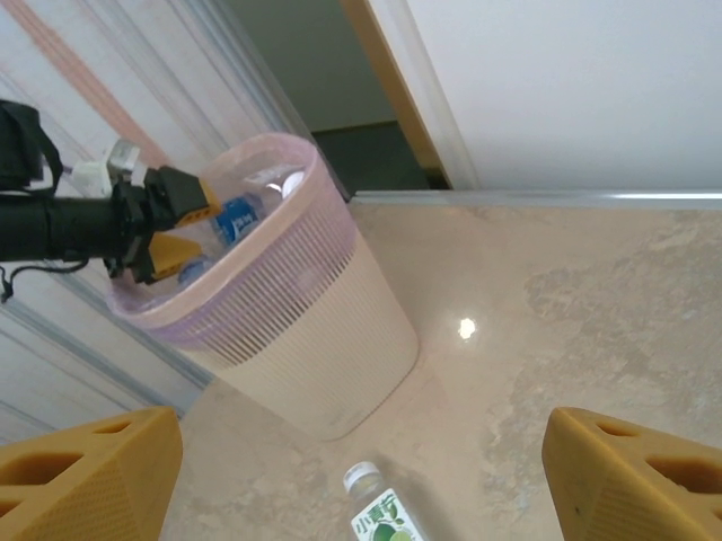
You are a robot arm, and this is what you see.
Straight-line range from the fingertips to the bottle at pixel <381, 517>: 0.390m.
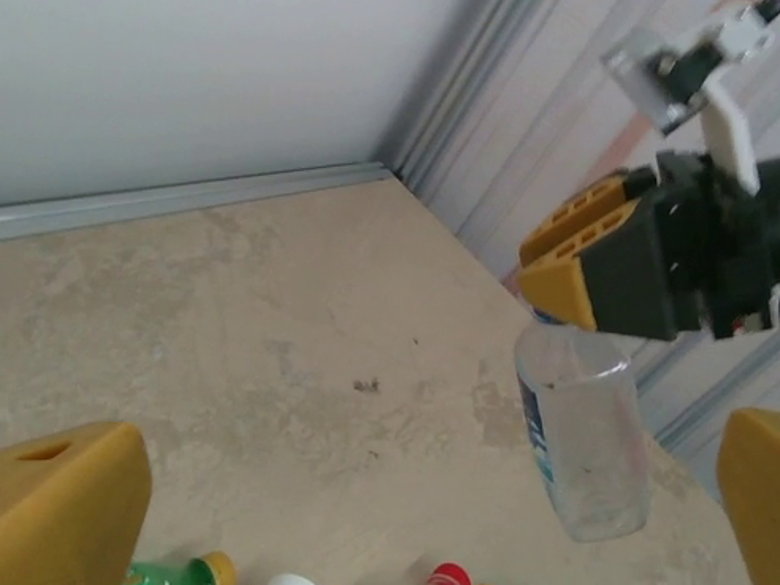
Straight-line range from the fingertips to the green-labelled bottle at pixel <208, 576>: 0.370m.
